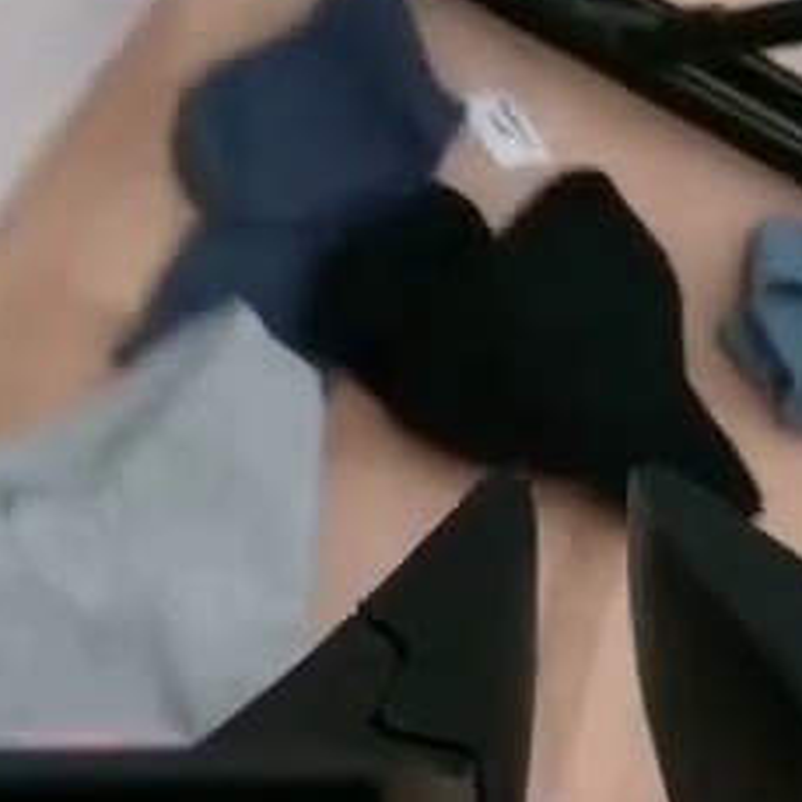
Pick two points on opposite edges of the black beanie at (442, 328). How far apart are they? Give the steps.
Real span: about 15.8 cm
Endpoints: (310, 322), (681, 341)
Span in the image = sqrt((681 - 310)^2 + (341 - 322)^2) = 371 px
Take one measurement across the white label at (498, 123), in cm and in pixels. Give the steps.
Real span: about 4.8 cm
Endpoints: (478, 96), (530, 166)
Span in the image = sqrt((530 - 478)^2 + (166 - 96)^2) = 87 px
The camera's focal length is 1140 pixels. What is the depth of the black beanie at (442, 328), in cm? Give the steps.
Depth = focal length * real span / span in the image = 1140 * 15.8 / 371 = 48.5 cm
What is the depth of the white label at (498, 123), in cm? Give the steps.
Depth = focal length * real span / span in the image = 1140 * 4.8 / 87 = 62.9 cm
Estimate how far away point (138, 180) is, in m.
0.479
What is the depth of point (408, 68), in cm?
53.8
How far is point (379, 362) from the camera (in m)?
0.457
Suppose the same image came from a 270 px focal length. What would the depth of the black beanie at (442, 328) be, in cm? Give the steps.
Depth = focal length * real span / span in the image = 270 * 15.8 / 371 = 11.5 cm
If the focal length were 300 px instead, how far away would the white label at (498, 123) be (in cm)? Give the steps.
Depth = focal length * real span / span in the image = 300 * 4.8 / 87 = 16.6 cm
